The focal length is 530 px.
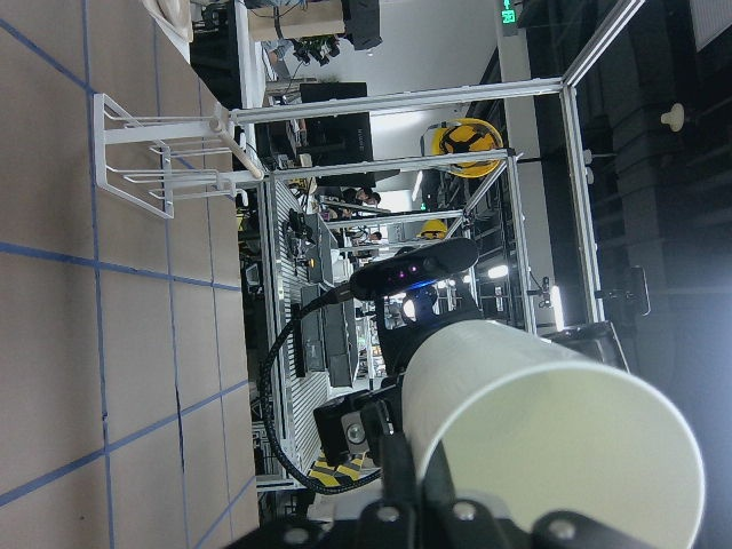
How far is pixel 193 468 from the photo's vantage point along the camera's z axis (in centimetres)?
98.3

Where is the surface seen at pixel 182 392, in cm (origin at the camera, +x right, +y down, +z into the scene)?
(-34.3, 21.7, 96.2)

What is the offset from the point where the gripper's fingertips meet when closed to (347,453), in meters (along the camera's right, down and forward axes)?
(-0.024, 0.030, 0.099)

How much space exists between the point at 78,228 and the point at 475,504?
68.4 centimetres

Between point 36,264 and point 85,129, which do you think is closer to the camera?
point 36,264

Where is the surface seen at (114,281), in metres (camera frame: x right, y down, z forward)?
(-0.362, 0.012, 0.747)

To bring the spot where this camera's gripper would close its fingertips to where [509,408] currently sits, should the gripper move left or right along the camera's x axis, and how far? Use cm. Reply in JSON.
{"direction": "right", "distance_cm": 4.4}

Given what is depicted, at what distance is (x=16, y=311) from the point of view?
540 mm

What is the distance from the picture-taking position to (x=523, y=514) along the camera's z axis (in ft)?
0.645

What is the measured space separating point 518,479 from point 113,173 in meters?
0.743

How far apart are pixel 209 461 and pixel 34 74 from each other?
771 mm

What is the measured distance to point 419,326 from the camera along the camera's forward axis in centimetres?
34.4

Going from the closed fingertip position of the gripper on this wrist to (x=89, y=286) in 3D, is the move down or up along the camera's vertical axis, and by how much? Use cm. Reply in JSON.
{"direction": "up", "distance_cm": 4.2}

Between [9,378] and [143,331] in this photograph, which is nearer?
[9,378]

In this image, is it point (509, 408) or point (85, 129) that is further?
point (85, 129)

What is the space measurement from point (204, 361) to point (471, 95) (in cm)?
81.7

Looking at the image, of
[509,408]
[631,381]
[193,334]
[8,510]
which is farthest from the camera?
[193,334]

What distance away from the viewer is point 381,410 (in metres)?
0.267

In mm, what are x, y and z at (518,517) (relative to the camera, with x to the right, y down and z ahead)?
(55, 90, 196)

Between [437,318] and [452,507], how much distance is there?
0.244m

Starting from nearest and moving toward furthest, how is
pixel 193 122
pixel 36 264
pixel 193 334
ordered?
pixel 36 264 < pixel 193 122 < pixel 193 334

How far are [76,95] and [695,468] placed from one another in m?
0.768

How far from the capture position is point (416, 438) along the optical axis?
14.7 centimetres

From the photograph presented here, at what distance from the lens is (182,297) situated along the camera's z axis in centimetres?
99.7

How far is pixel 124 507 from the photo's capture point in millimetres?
722

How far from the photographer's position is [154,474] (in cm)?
82.5

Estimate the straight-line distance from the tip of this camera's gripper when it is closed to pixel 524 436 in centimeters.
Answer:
6.9
